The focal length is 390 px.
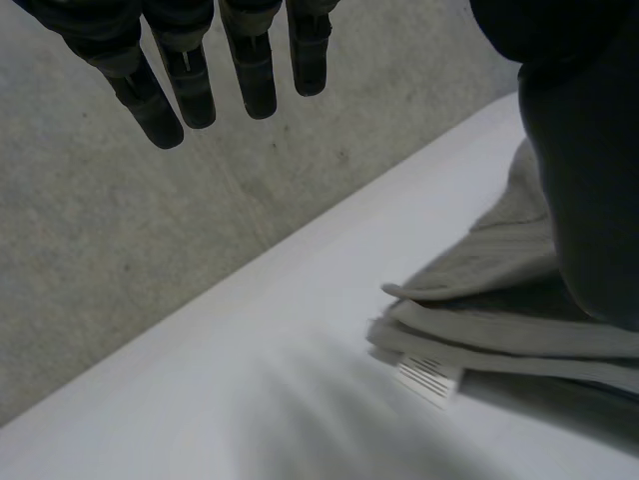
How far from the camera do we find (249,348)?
38.6cm

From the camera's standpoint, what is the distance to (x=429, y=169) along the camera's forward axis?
0.661 metres

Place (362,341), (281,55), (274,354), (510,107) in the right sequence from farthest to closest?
(510,107), (281,55), (274,354), (362,341)

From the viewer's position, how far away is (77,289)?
1.872 ft

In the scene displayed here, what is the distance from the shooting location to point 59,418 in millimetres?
464

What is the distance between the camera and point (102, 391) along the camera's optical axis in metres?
0.473

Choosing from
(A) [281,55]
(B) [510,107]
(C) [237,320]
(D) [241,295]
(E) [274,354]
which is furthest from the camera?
(B) [510,107]

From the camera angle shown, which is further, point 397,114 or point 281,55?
point 397,114

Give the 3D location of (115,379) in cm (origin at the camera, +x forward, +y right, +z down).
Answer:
(49.1, -25.9, 17.2)

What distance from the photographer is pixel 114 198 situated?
583 mm

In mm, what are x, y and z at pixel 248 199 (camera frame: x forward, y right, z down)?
(673, -124, -75)

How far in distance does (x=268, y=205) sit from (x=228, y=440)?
1.516 ft

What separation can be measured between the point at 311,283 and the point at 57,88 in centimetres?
44.7

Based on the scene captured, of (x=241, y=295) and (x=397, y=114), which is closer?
(x=241, y=295)

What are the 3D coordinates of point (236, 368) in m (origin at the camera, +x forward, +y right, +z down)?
(0.364, -0.079, 0.117)

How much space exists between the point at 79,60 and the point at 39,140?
126 millimetres

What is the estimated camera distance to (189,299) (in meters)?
0.640

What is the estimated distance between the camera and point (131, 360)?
1.717 ft

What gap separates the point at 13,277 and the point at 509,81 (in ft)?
3.444

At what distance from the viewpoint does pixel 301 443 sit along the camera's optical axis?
0.241 m

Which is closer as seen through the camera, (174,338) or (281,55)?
(174,338)

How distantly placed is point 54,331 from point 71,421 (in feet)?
0.575

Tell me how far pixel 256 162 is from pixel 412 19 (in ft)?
1.478
